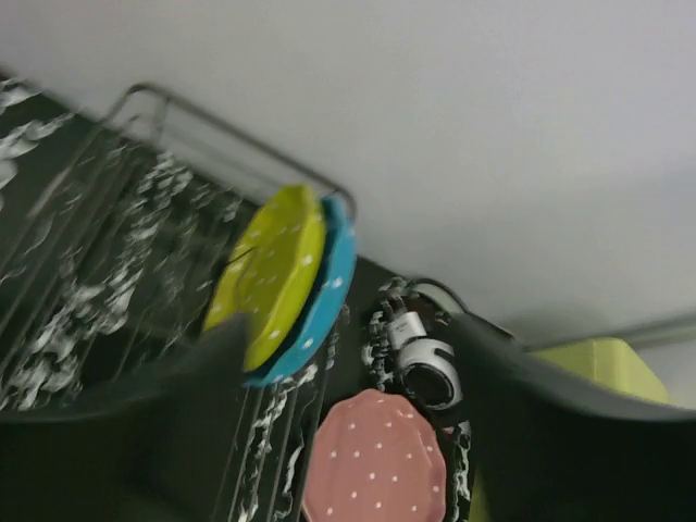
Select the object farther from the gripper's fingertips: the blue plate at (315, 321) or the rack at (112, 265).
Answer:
rack
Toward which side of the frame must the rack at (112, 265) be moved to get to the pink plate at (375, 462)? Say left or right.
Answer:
right
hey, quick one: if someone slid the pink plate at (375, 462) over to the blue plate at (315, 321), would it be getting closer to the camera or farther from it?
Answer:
closer
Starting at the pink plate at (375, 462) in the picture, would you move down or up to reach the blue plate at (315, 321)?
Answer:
up
